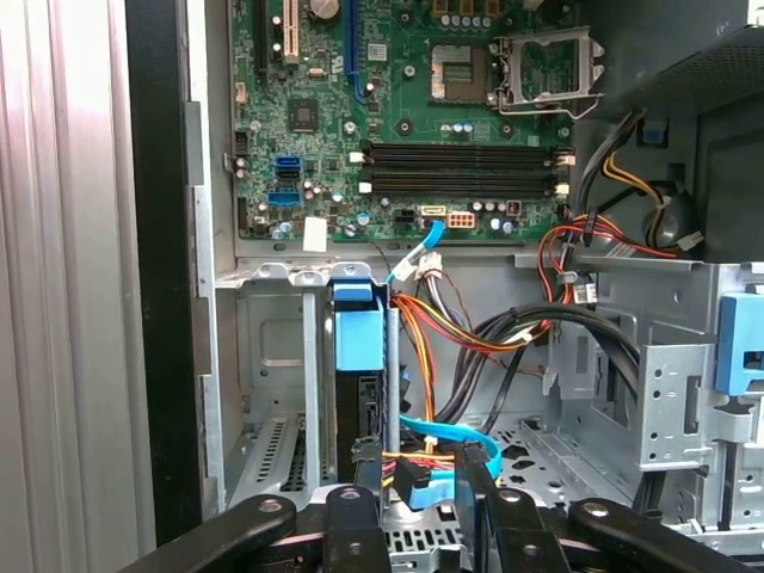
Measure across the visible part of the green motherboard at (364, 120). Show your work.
Real span ≈ 24.2 cm
Endpoints: (234, 120), (570, 120)
Span in the image = 570 − 234 = 336 px
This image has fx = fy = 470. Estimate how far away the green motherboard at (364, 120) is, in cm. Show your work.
Depth = focal length × real span ÷ span in the image = 470 × 24.2 ÷ 336 = 33.9 cm
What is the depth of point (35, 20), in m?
0.324
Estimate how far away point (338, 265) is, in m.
0.203
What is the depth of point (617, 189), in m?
0.367
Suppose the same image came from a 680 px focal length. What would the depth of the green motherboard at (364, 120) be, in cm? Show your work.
Depth = focal length × real span ÷ span in the image = 680 × 24.2 ÷ 336 = 49.0 cm
